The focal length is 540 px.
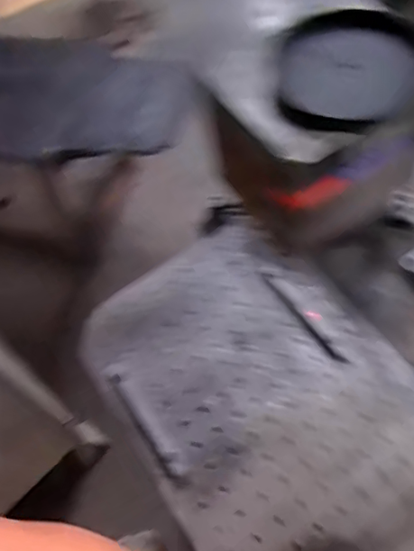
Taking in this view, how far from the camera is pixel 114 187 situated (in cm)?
155.3

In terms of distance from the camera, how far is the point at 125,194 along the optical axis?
1564 mm

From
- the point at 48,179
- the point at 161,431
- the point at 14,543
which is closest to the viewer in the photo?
the point at 14,543

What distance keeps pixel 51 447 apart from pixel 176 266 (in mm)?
739

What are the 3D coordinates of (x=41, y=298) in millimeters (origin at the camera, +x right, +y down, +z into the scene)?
(-454, 63, 1503)

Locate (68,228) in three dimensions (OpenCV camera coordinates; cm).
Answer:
(-39.3, -13.4, 154.0)

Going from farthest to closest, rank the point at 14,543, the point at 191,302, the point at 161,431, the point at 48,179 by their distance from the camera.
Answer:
the point at 48,179, the point at 191,302, the point at 161,431, the point at 14,543

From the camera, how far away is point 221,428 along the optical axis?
535 millimetres

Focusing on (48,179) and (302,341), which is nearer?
(302,341)

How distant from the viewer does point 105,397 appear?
1.838 ft

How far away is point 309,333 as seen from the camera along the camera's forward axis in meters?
0.57

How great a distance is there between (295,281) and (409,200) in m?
0.18

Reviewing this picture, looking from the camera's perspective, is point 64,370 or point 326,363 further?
point 64,370

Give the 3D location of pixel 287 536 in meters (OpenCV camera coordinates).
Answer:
(0.071, 0.229, 0.480)

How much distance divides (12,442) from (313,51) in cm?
108.3

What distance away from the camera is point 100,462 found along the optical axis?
1273 mm

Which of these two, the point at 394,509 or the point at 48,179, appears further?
the point at 48,179

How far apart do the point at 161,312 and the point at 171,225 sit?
3.317 ft

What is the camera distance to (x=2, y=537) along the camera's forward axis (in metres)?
0.26

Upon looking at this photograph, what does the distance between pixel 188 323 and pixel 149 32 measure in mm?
1813

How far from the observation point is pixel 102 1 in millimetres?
2047

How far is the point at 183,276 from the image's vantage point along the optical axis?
2.018 feet

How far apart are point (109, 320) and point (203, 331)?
0.11 meters
